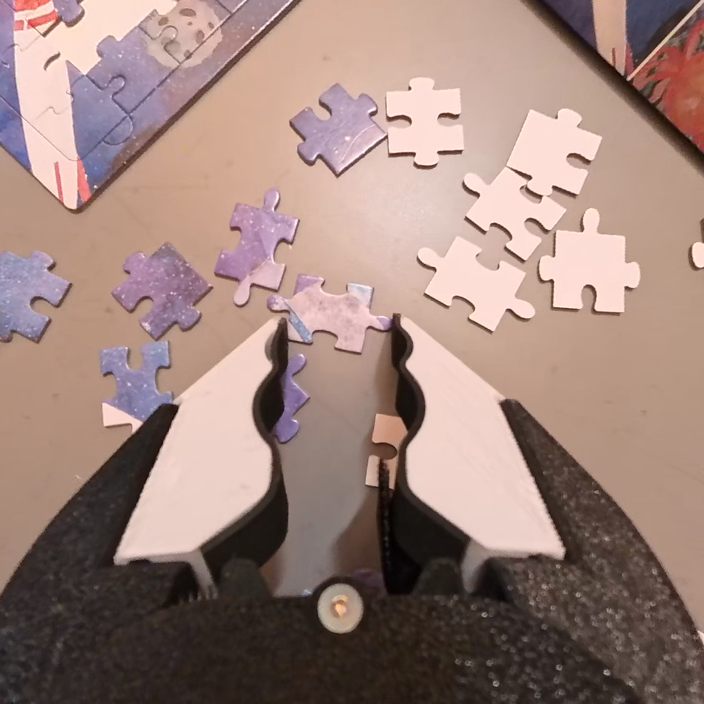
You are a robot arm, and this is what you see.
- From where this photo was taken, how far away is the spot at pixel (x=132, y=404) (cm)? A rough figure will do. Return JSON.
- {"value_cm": 15}
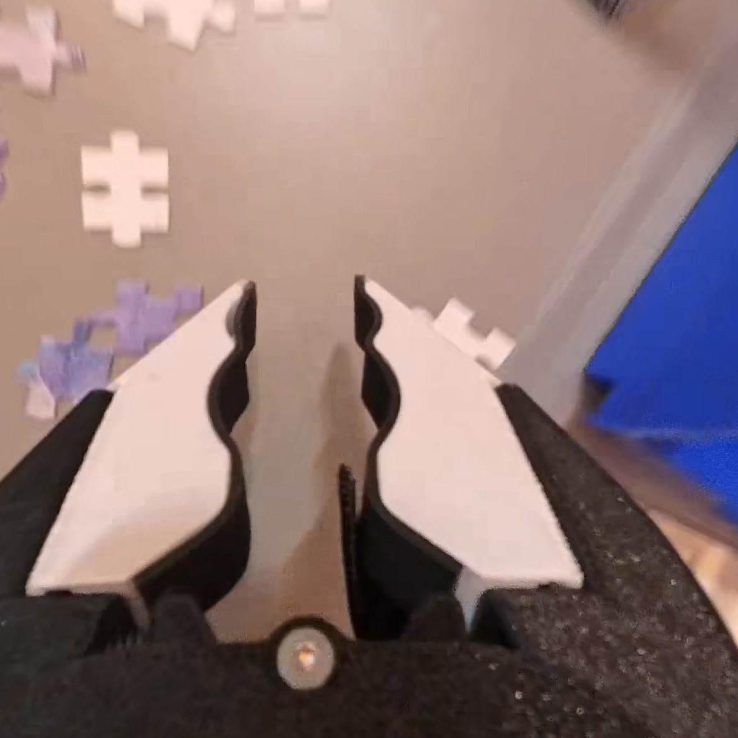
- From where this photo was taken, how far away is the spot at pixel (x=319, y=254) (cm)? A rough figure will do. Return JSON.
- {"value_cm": 19}
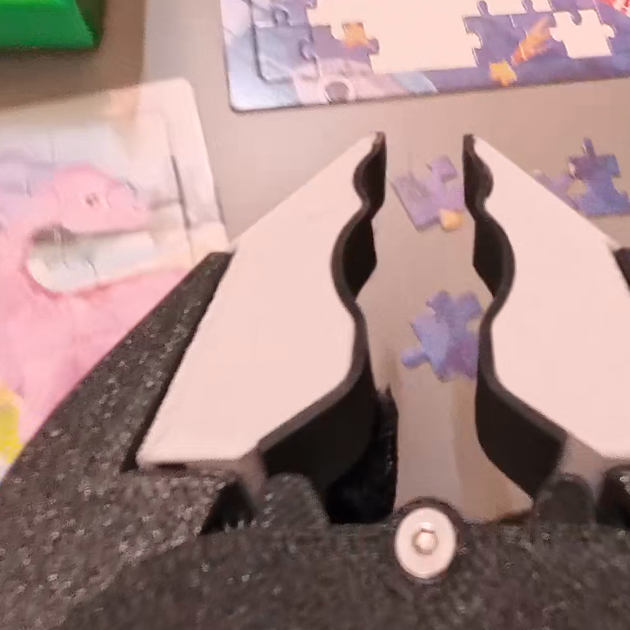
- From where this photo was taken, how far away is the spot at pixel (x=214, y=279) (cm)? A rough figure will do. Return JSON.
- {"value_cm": 9}
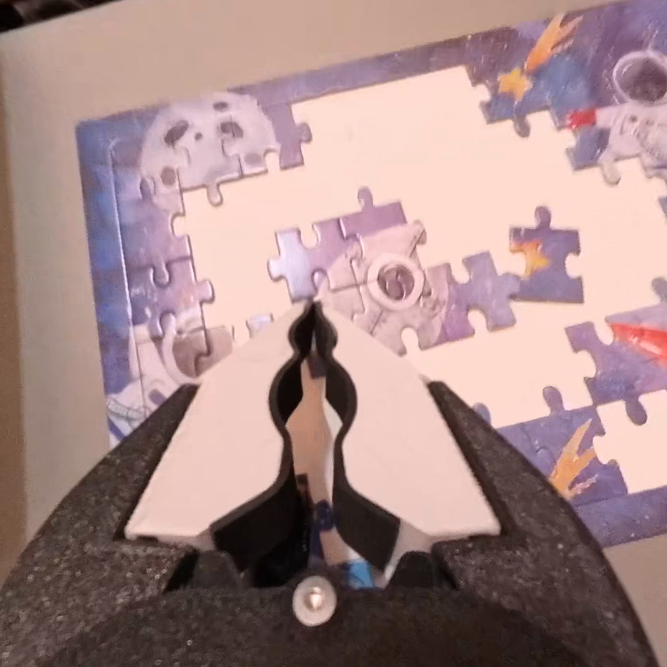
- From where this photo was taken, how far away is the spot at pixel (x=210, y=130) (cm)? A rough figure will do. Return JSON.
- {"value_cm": 18}
